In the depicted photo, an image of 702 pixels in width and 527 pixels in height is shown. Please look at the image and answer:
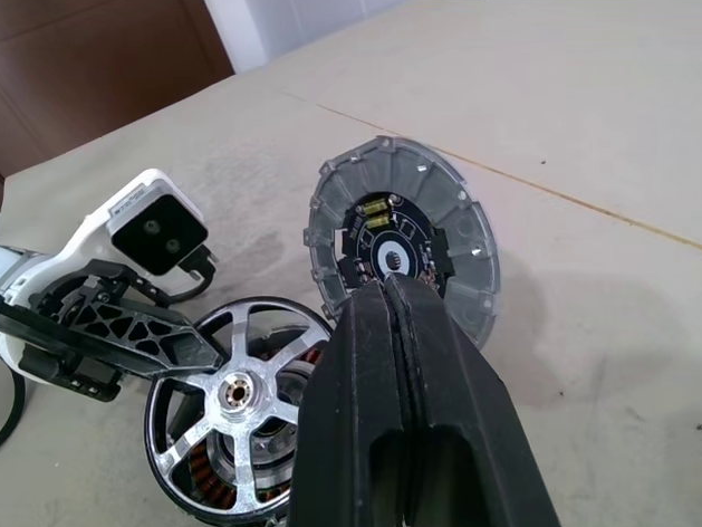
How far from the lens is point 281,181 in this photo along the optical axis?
1.282 ft

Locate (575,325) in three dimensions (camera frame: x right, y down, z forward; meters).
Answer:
(0.102, 0.028, 0.200)

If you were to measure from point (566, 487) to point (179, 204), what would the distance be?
0.716ft

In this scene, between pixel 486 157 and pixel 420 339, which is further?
pixel 486 157

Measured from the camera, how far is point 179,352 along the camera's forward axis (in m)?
0.18

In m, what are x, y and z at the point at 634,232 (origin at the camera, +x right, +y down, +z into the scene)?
(0.149, -0.016, 0.230)

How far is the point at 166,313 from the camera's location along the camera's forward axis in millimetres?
191

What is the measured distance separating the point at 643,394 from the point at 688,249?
0.290ft

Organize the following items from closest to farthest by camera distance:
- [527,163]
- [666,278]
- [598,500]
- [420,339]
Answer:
[420,339] < [598,500] < [666,278] < [527,163]

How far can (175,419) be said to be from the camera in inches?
6.97

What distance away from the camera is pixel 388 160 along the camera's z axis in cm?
13.8

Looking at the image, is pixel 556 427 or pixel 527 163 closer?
pixel 556 427

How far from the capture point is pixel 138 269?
24.5cm

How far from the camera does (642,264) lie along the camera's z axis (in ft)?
0.70

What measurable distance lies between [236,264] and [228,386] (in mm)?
160

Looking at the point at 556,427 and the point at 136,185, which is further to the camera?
the point at 136,185

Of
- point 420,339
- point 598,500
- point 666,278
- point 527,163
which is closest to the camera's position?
point 420,339

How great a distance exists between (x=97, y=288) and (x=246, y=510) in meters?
0.12

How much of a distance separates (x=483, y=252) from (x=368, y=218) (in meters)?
0.04

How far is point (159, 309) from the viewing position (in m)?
0.19

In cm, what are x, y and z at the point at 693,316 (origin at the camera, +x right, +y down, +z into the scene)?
(14.6, 2.3, 18.7)

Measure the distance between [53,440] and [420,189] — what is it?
24.8 cm

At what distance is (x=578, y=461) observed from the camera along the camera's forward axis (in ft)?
0.52
